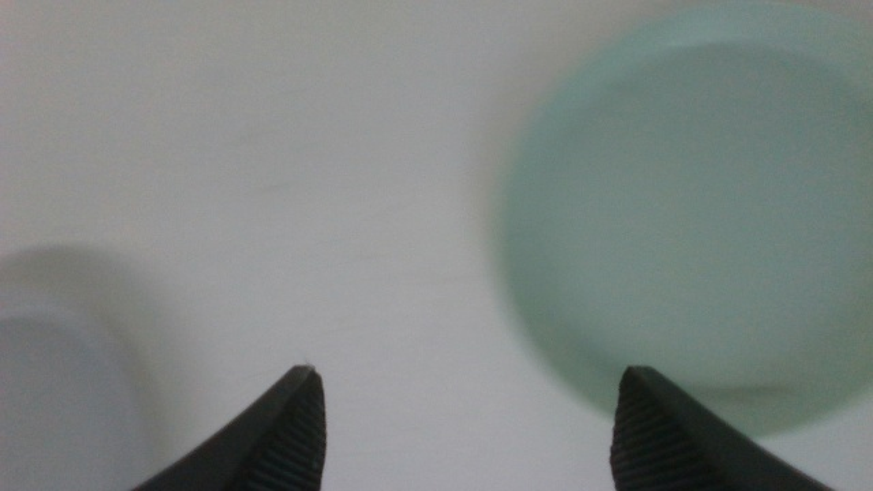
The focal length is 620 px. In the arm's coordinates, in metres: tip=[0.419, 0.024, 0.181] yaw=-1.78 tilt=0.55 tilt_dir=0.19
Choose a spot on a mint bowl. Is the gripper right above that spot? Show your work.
Mint bowl: at (682, 232)
Spot straight below the gripper: (539, 366)
Offset right in the picture: about 0.065 m
Offset up in the picture: about 0.061 m
Picture right, in the arm's axes = (cos(yaw), sin(yaw)) = (cos(-1.78), sin(-1.78)) = (-0.208, -0.978)
Picture up, in the arm's axes = (-sin(yaw), cos(yaw)) = (0.978, -0.208)
Move = offset right * picture right + offset up * picture up = 0.065 * (-0.208, -0.978) + 0.061 * (0.978, -0.208) = (0.046, -0.076) m
Target = tip + move = (0.419, 0.024) + (0.046, -0.076) = (0.465, -0.052) m
Length of the move = sqrt(0.046^2 + (-0.076)^2) = 0.089 m
Lined up (within 0.02 m)? 0.089 >= 0.02, so no
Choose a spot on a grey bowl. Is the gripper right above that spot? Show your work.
Grey bowl: at (55, 368)
Spot straight below the gripper: (539, 366)
Offset right in the picture: about -0.253 m
Offset up in the picture: about -0.005 m
Picture right, in the arm's axes = (cos(yaw), sin(yaw)) = (cos(-1.78), sin(-1.78)) = (-0.208, -0.978)
Picture up, in the arm's axes = (-sin(yaw), cos(yaw)) = (0.978, -0.208)
Move = offset right * picture right + offset up * picture up = -0.253 * (-0.208, -0.978) + (-0.005) * (0.978, -0.208) = (0.048, 0.248) m
Target = tip + move = (0.419, 0.024) + (0.048, 0.248) = (0.467, 0.272) m
Length of the move = sqrt(0.048^2 + 0.248^2) = 0.253 m
Lined up (within 0.02 m)? 0.253 >= 0.02, so no
